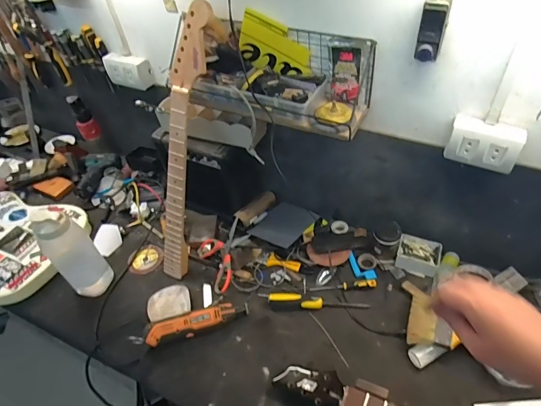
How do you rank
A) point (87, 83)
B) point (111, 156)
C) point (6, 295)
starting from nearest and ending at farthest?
point (6, 295), point (87, 83), point (111, 156)

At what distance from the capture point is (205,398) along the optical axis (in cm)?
76.9

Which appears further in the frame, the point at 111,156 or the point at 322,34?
the point at 111,156

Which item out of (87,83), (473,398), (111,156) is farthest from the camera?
(111,156)

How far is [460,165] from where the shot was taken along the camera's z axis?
729 mm

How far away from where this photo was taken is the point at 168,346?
823 mm

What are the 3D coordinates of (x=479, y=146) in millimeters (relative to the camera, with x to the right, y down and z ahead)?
(390, -105, 653)

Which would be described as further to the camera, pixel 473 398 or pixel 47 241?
pixel 47 241

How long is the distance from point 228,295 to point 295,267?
0.183 m

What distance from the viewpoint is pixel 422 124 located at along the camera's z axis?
0.727 m

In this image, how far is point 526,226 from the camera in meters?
0.764

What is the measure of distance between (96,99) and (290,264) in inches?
33.12

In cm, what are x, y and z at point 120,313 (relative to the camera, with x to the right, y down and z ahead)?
(-37.6, 27.8, 94.6)

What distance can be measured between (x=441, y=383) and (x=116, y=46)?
3.758 feet

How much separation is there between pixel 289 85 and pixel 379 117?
0.203 metres

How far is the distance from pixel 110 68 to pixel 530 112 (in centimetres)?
102.6

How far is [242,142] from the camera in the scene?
0.875m

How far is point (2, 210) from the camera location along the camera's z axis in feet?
3.911

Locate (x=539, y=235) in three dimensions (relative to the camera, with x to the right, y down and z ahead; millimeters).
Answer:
(592, 72, 761)

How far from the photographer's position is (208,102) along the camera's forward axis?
2.736 feet

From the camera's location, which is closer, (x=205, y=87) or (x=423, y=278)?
(x=205, y=87)

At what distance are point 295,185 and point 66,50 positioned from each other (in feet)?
2.527

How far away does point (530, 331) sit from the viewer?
36.9 cm
